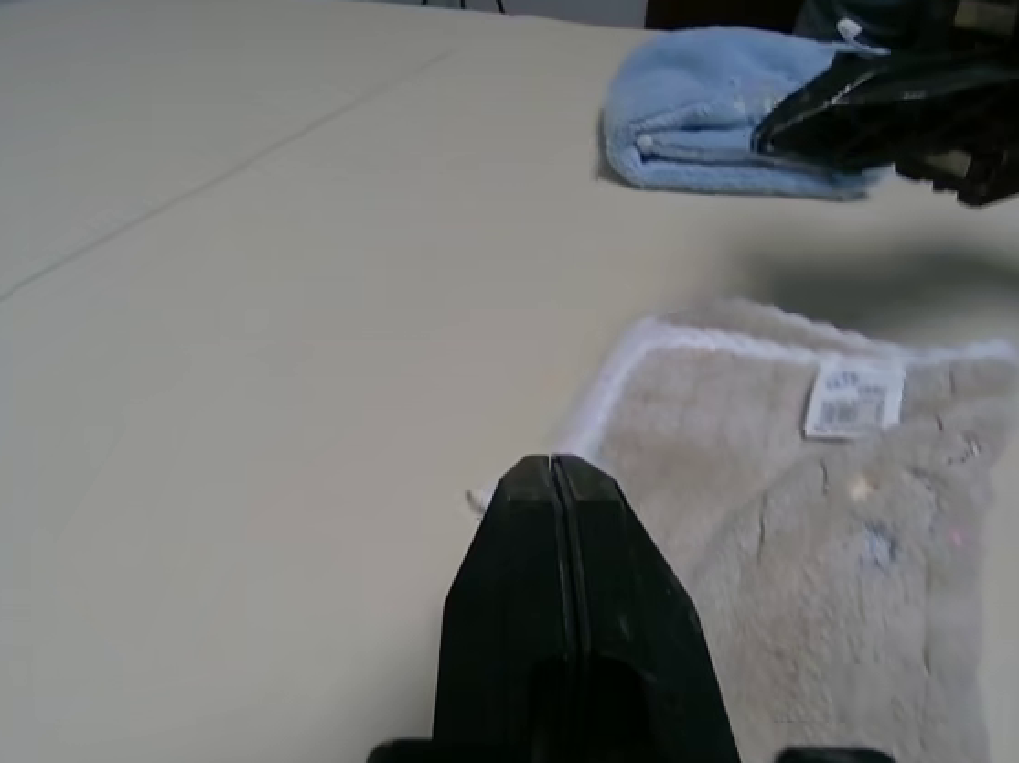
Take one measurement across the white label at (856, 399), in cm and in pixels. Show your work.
Physical size ≈ 3.7 cm
Endpoints: (807, 399), (902, 399)
Size in pixels = 902 - 807 = 95 px
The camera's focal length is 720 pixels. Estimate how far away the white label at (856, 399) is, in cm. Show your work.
Distance from the camera = focal length × physical size / size in pixels = 720 × 3.7 / 95 = 28.0 cm
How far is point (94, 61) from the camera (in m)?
0.619
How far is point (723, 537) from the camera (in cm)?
22.4
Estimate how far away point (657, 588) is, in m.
0.083
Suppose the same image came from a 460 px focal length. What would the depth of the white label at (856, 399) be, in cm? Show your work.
Distance from the camera = focal length × physical size / size in pixels = 460 × 3.7 / 95 = 17.9 cm
